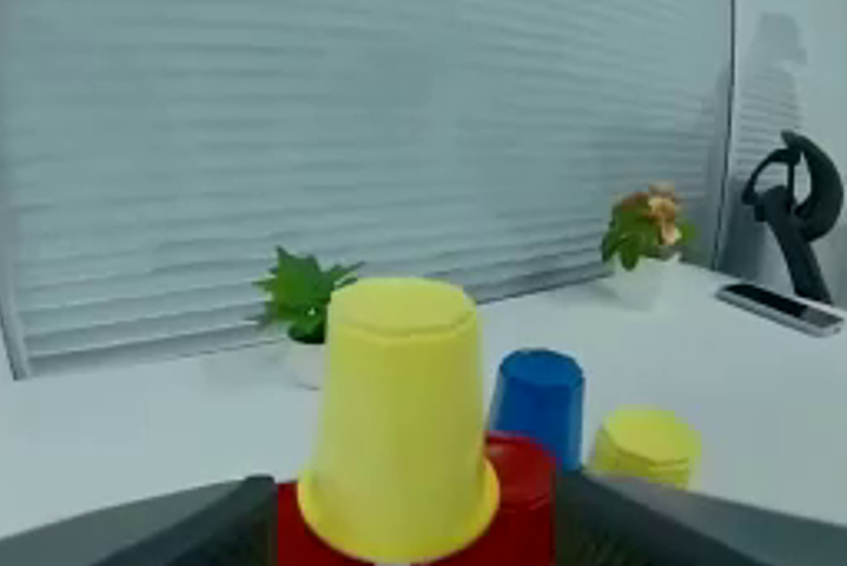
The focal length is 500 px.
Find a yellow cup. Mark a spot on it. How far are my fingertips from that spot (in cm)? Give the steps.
Where the fingertips would meet: pixel (448, 466), depth: about 11.0 cm
Yellow cup: pixel (398, 484), depth: about 14.4 cm
Ahead = object depth - fingertip depth = 14.4 - 11.0 = 3.4 cm
Right of the fingertips: about -1.3 cm
Down from the fingertips: about 2.3 cm
Total distance = sqrt(ahead^2 + right^2 + down^2) = sqrt(3.4^2 + (-1.3)^2 + 2.3^2) = 4.3 cm
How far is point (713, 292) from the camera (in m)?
0.640
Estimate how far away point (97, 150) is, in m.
0.383
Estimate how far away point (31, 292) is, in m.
0.373
